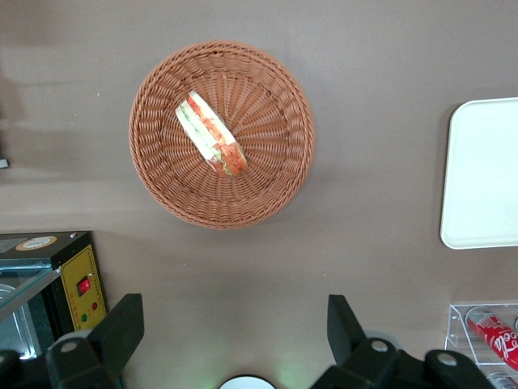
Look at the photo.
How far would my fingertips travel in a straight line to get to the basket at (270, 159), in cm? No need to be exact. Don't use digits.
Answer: forty centimetres
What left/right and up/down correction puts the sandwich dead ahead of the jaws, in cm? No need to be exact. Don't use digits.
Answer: left six centimetres, up nine centimetres
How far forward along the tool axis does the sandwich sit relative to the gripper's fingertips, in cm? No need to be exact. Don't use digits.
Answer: thirty centimetres
